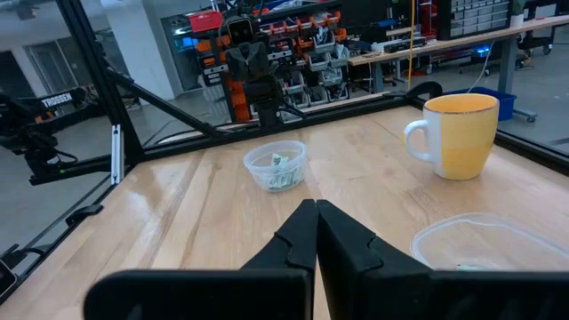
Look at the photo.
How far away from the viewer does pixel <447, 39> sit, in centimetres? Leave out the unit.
228.6
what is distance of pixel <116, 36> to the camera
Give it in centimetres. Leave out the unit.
474.0
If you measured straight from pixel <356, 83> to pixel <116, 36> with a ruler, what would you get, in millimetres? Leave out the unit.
4079
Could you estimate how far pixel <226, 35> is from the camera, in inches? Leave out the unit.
23.5
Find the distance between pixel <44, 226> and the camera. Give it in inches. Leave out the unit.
94.5
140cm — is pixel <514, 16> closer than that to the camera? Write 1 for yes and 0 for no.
0
